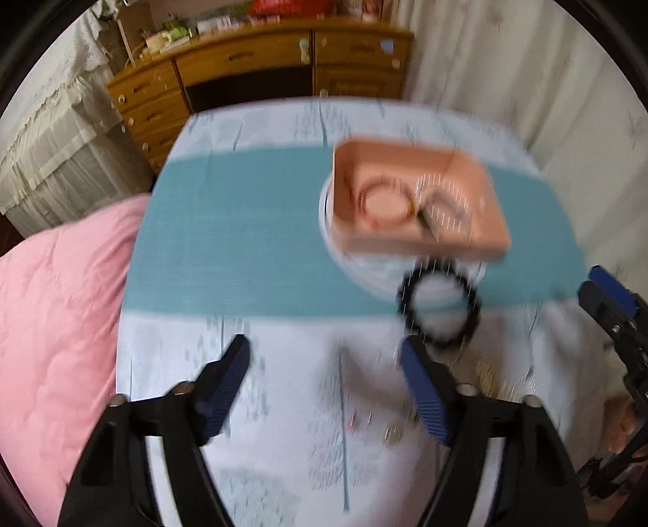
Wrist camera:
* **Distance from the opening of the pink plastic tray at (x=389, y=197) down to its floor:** 4.4 cm
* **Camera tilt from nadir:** 25°
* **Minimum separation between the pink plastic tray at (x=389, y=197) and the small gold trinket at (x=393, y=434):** 14.6 cm
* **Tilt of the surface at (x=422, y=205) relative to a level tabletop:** 3°
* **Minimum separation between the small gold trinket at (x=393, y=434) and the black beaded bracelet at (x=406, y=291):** 7.2 cm
